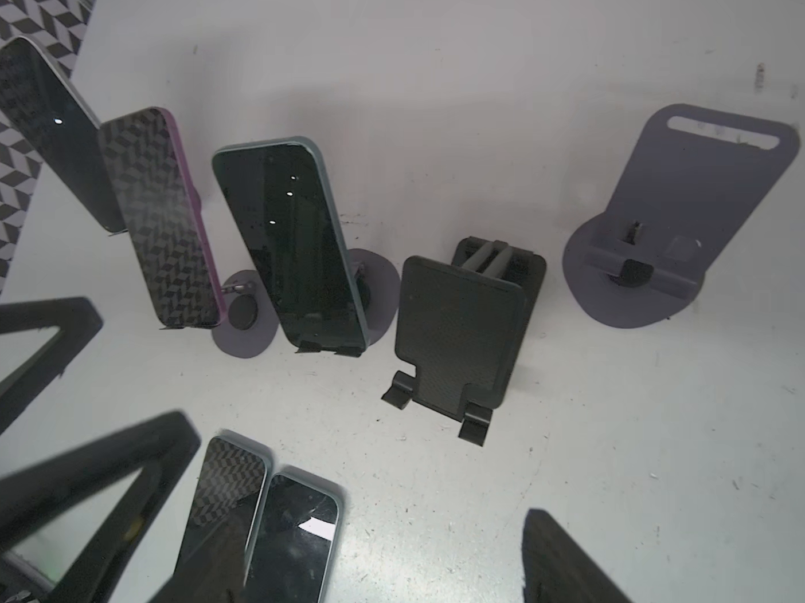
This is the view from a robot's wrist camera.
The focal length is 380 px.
Operator: A person stands in front of the camera, facing it. Which of their hands, left or right, is farther from the phone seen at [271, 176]?
Robot: left
Operator: Would the grey stand seen at [695, 181] survive a crop that discards the left half of the image?
Robot: yes
